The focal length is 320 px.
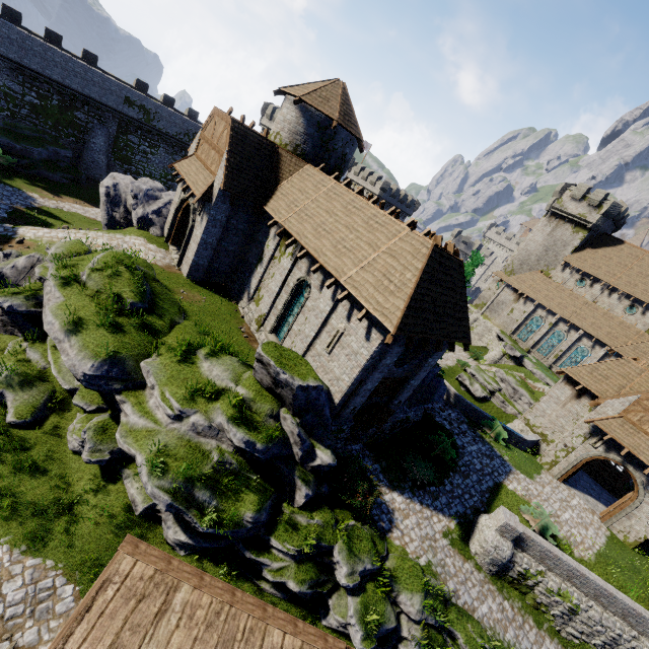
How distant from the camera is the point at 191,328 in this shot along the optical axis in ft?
49.4

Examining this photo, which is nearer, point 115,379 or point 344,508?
point 115,379

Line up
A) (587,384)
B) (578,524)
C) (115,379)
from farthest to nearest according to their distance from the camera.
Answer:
(587,384) > (578,524) > (115,379)

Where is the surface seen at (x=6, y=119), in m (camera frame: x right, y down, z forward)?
(-30.77, -19.87, 31.41)

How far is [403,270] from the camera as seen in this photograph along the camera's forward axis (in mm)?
13078

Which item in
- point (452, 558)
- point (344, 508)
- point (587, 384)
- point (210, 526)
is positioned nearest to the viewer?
point (210, 526)

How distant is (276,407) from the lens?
40.5 feet

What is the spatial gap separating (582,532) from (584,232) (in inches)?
1523

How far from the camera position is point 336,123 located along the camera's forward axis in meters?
18.6

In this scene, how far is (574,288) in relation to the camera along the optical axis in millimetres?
42594

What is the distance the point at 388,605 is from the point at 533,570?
906 cm

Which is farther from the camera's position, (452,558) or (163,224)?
(163,224)

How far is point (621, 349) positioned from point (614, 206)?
18592mm

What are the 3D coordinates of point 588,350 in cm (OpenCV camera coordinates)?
(3149, 308, 3869)

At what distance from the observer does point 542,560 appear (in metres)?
16.3

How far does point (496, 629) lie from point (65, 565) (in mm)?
17357

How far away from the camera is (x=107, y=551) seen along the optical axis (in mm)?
10742

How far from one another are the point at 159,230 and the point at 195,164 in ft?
19.5

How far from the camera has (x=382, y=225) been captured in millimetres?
14789

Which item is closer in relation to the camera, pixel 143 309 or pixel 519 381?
pixel 143 309

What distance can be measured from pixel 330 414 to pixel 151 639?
31.1 ft

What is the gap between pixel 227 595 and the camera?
662 cm

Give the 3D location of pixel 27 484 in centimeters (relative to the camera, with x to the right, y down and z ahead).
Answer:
(-1016, 547, 1112)
